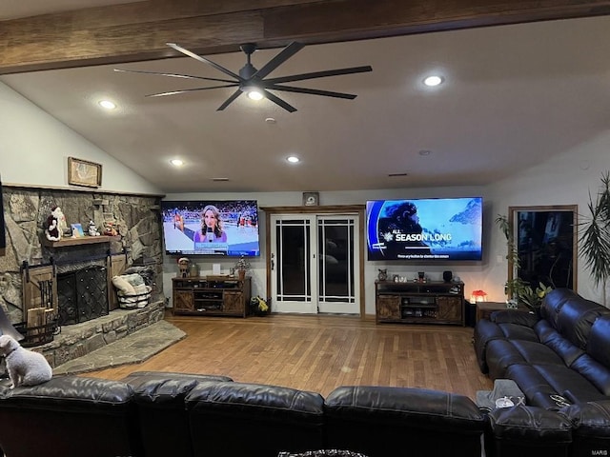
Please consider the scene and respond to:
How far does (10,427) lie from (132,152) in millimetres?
4597

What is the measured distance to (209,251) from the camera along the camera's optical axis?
7430mm

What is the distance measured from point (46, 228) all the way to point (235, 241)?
3.06 metres

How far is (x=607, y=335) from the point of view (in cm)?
325

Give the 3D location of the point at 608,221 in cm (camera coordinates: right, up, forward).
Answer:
(335, 8, 447)

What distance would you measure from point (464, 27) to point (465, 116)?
188 cm

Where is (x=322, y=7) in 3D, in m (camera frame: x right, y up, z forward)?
(0.12, 1.54, 2.82)

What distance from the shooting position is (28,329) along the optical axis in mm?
4469

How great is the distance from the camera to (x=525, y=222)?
616 centimetres

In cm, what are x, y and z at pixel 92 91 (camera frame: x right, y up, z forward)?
(-234, 151, 446)

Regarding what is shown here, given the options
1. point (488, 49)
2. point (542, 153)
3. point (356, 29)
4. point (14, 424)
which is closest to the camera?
point (14, 424)

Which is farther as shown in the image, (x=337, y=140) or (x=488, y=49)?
(x=337, y=140)

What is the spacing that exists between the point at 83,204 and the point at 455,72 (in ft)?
16.7

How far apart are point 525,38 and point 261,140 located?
314cm

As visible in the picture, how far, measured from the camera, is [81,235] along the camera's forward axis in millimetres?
5625

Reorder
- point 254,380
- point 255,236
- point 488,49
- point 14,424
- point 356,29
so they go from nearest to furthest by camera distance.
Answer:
point 14,424
point 356,29
point 488,49
point 254,380
point 255,236

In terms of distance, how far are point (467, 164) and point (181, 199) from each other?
5.20m

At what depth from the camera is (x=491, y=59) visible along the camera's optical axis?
137 inches

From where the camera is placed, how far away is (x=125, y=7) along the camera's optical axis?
315 cm

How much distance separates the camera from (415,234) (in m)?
6.57

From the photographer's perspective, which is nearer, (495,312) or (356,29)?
(356,29)

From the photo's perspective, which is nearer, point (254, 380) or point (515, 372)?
point (515, 372)

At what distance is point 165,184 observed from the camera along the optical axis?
7414 mm
